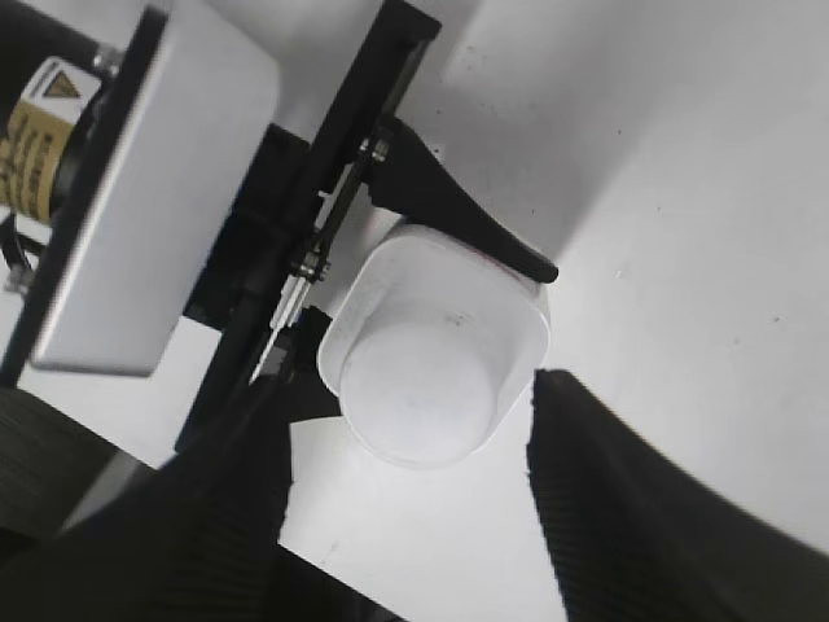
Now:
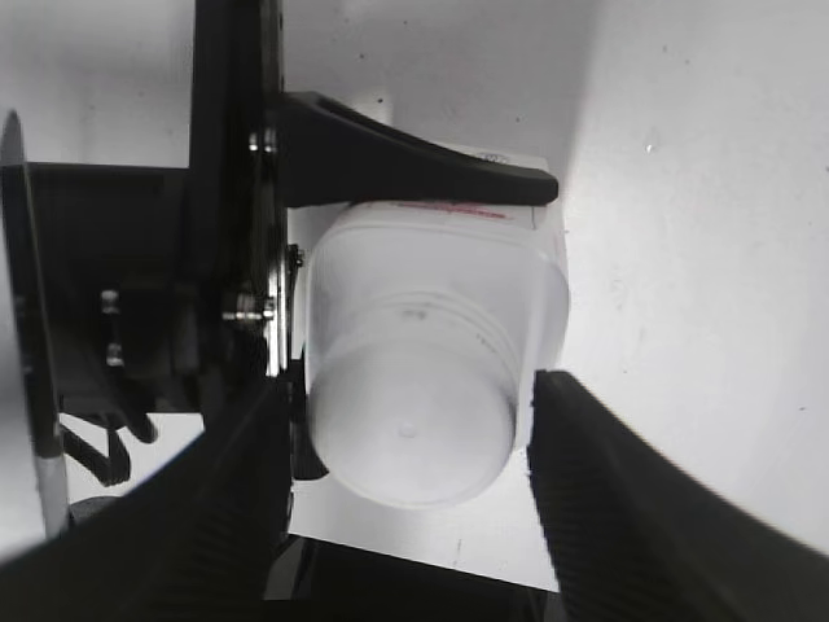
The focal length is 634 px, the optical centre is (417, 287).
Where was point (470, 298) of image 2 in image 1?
[486, 325]
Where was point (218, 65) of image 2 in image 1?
[366, 84]
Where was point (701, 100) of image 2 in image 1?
[667, 256]
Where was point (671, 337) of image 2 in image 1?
hidden
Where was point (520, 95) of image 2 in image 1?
[543, 194]
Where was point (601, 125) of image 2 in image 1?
[591, 242]
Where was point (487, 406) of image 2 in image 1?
[480, 400]
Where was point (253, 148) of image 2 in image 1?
[362, 148]
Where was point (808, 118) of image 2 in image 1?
[733, 301]
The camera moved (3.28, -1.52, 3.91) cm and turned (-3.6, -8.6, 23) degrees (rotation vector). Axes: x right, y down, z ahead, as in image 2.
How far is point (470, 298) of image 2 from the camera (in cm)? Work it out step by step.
Match in image 1: (486, 325)
Lens distortion: small
Corrected for the turn = (486, 325) rotated by (3.6, 8.6, -23) degrees = (584, 237)
Shift in x = 584 − 470 = 114 px
Pixels from centre = 584 − 417 = 167 px
Depth = (focal length × move right − pixels from centre × move ahead) / shift = (634 × 3.28 − 167 × 3.91) / 114 = (2079.52 − 652.97) / 114 = 1426.55 / 114 = 12.5 cm
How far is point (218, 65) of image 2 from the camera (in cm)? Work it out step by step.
Match in image 1: (366, 84)
Lens distortion: small
Corrected for the turn = (366, 84) rotated by (3.6, 8.6, -23) degrees = (375, 60)
Shift in x = 375 − 218 = 157 px
Pixels from centre = 375 − 417 = -42 px
Depth = (focal length × move right − pixels from centre × move ahead) / shift = (634 × 3.28 − (-42) × 3.91) / 157 = (2079.52 − (-164.22)) / 157 = 2243.74 / 157 = 14.3 cm
